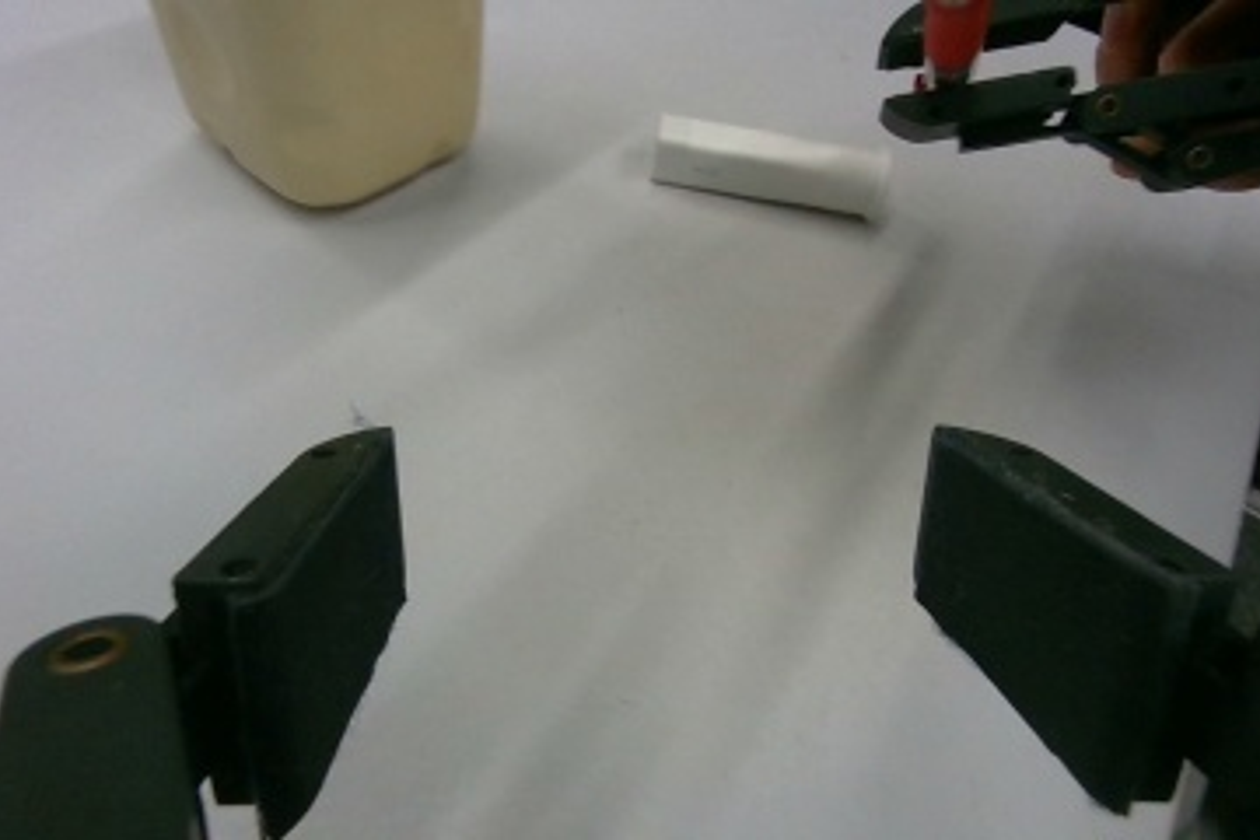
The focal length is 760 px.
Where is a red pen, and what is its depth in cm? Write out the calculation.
Location: (950, 43)
Edges: (925, 43), (981, 43)
Size in the image = 981 - 925 = 56 px
Real size: about 1.3 cm
Distance from the camera = focal length * real size / size in the image = 760 * 1.3 / 56 = 17.6 cm
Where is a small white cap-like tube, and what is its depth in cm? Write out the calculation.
Location: (722, 159)
Edges: (655, 149), (886, 188)
Size in the image = sqrt((886 - 655)^2 + (188 - 149)^2) = 234 px
Real size: about 8.9 cm
Distance from the camera = focal length * real size / size in the image = 760 * 8.9 / 234 = 28.9 cm
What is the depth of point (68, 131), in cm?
26.6
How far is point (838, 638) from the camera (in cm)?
19.3
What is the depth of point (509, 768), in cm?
16.4
